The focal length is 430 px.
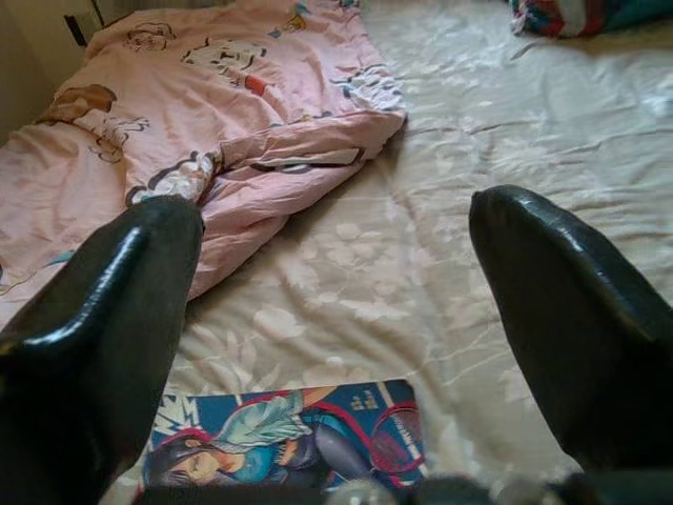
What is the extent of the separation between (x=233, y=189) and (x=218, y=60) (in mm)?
379

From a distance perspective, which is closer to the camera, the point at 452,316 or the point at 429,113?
the point at 452,316

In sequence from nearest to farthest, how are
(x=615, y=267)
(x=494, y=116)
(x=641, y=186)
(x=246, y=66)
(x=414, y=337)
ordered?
(x=615, y=267), (x=414, y=337), (x=641, y=186), (x=494, y=116), (x=246, y=66)

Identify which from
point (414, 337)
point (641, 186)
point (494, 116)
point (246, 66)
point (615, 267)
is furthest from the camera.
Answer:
point (246, 66)

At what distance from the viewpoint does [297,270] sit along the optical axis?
333 millimetres

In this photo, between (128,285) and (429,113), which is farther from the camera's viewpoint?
(429,113)

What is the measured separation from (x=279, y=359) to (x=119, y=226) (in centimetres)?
21.7

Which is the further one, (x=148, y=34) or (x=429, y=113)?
(x=148, y=34)

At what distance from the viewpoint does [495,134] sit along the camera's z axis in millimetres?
460

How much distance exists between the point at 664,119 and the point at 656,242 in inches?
8.27

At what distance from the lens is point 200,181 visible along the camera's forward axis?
0.354 meters

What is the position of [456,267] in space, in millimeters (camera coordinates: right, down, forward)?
(92, 18, 325)

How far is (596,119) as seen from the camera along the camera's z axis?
0.461 meters

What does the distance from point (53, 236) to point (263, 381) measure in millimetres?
252

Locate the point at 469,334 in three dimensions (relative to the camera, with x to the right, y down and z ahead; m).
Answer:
(0.089, 0.061, 0.283)

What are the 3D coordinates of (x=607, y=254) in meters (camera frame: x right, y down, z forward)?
(0.042, 0.001, 0.065)

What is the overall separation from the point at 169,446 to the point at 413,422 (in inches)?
5.35

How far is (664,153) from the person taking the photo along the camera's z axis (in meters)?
0.408

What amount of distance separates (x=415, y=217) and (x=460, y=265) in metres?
0.066

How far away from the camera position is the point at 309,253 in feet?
1.138

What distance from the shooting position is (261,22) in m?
0.742

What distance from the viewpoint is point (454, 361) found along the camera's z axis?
0.268 metres

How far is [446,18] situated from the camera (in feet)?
2.377
